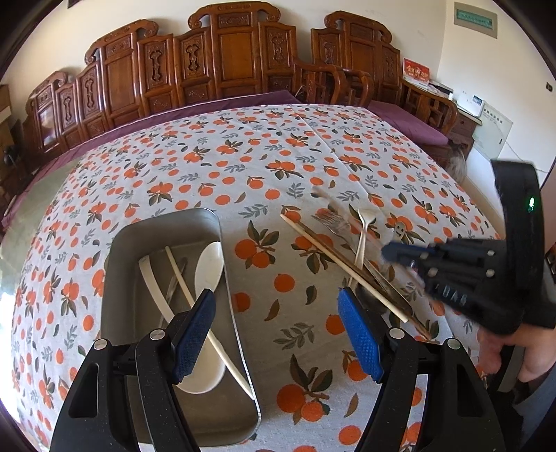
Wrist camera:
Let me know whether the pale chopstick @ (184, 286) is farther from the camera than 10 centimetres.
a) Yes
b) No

a) Yes

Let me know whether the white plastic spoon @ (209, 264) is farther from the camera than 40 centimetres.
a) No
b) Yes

a) No

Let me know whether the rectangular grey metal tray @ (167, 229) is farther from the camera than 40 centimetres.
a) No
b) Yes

a) No

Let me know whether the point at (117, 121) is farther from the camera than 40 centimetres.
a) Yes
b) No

a) Yes

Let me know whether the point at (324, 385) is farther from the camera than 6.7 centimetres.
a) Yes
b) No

a) Yes

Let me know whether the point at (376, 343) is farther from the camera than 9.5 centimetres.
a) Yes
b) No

b) No

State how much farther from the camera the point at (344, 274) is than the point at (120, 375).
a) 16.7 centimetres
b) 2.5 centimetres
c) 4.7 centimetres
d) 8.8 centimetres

a) 16.7 centimetres

